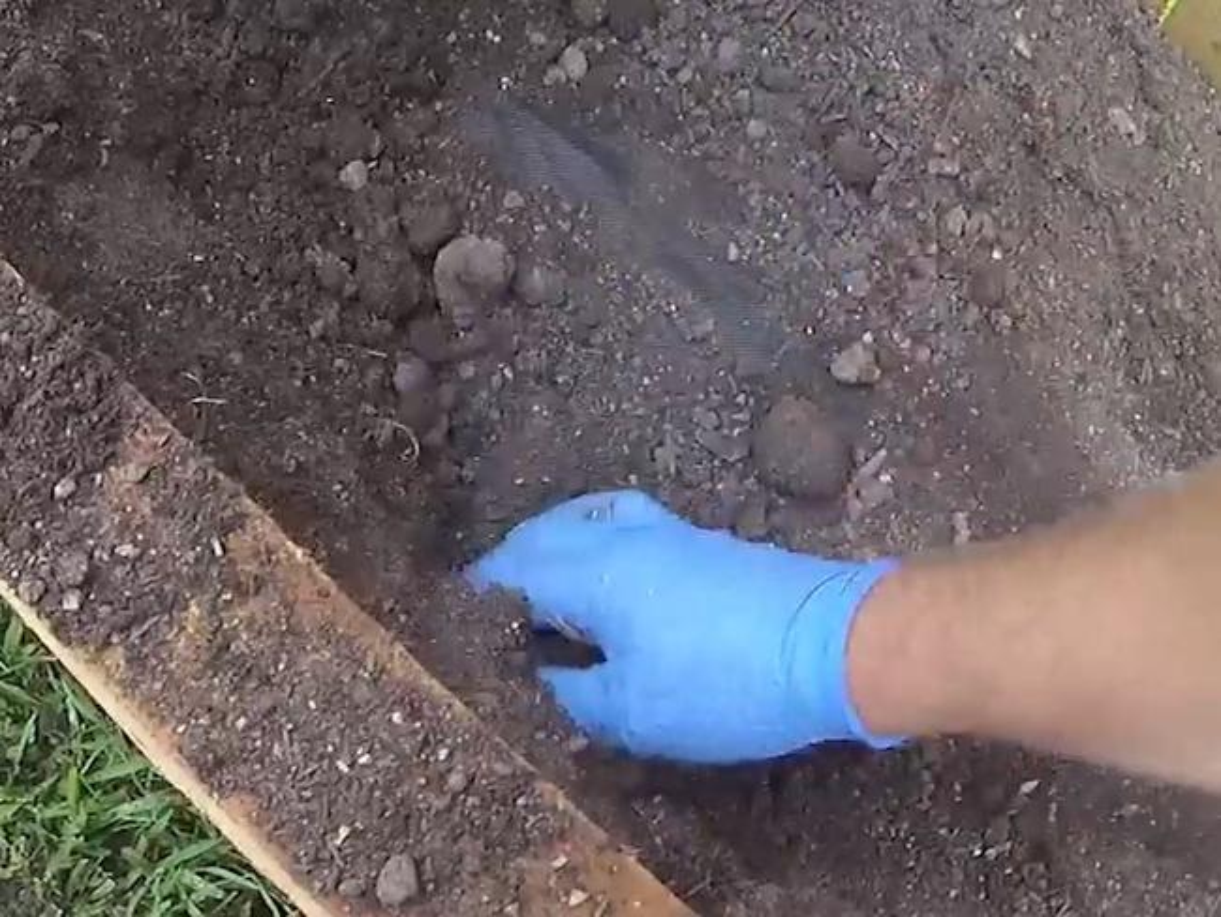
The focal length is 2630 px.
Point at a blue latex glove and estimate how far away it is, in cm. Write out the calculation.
Location: (686, 630)
Edge pixels: (487, 555), (893, 743)
Size in pixels = √((893 - 487)² + (743 - 555)²) = 447 px
Actual size ≈ 18.6 cm
Distance from the camera = focal length · actual size / size in pixels = 2630 · 18.6 / 447 = 109.4 cm
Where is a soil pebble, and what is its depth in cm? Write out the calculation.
Location: (801, 451)
Edge pixels: (769, 412), (838, 495)
Size in pixels = √((838 - 769)² + (495 - 412)²) = 108 px
Actual size ≈ 4.8 cm
Distance from the camera = focal length · actual size / size in pixels = 2630 · 4.8 / 108 = 116.9 cm
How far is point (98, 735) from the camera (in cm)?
107.1
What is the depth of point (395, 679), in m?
0.94
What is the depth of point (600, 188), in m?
1.21
